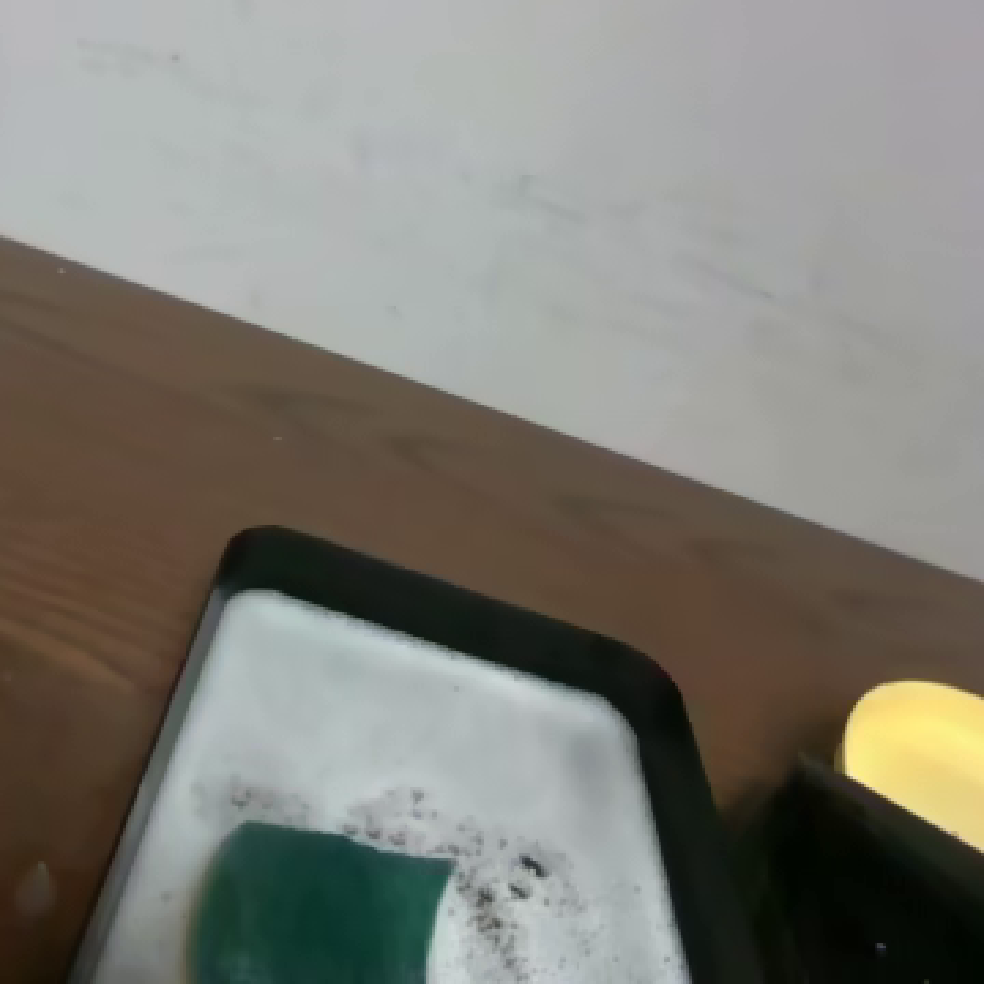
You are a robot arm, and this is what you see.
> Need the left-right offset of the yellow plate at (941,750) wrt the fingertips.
Should be 10.5 inches to the right.
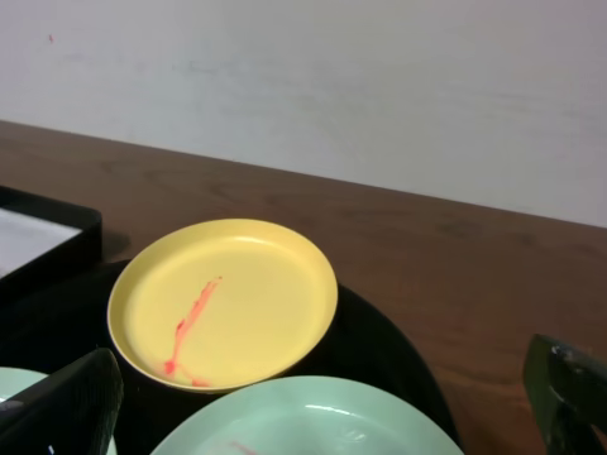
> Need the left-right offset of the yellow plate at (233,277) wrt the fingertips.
Should be 2.8 inches to the left.
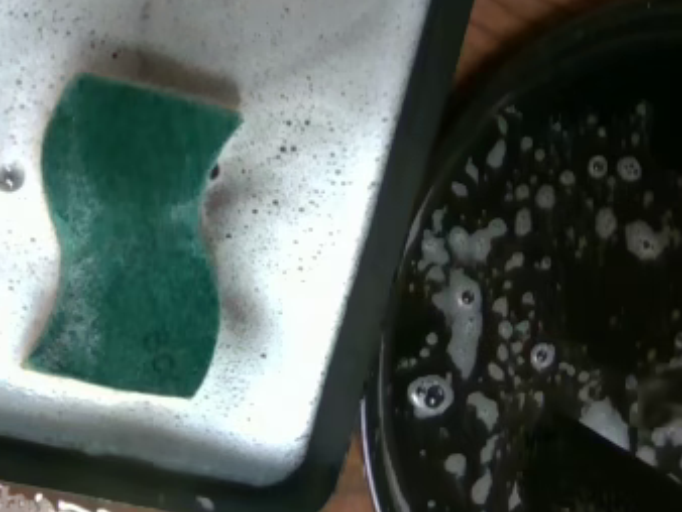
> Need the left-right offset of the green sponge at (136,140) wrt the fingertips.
Should be 1.8 inches to the left.
